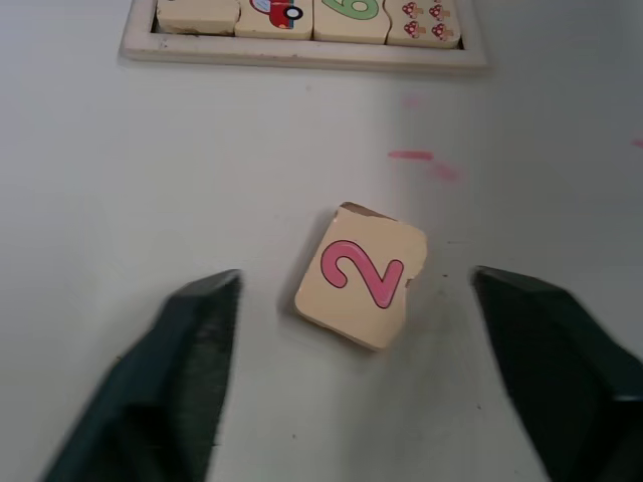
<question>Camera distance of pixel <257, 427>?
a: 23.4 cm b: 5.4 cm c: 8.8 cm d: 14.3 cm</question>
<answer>c: 8.8 cm</answer>
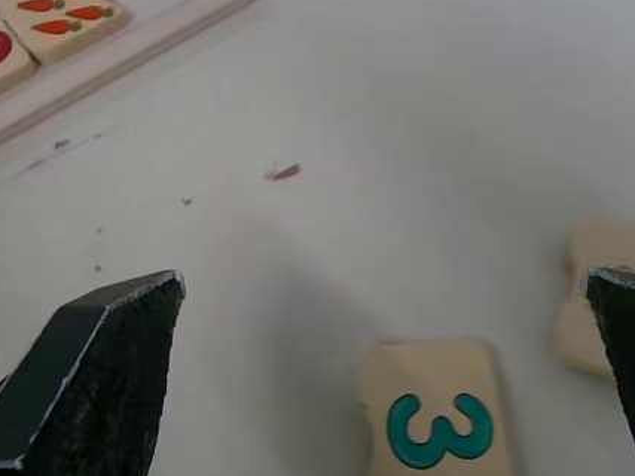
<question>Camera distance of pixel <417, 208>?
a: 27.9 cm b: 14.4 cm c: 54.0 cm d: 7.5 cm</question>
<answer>b: 14.4 cm</answer>
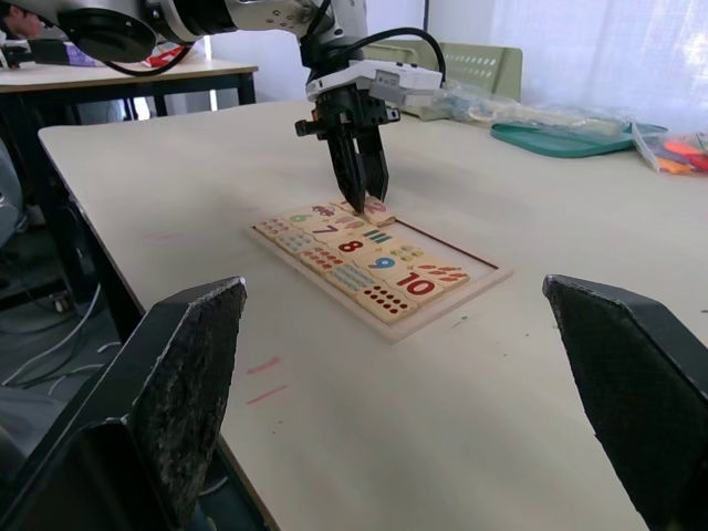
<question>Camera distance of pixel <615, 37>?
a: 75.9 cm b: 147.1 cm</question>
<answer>a: 75.9 cm</answer>
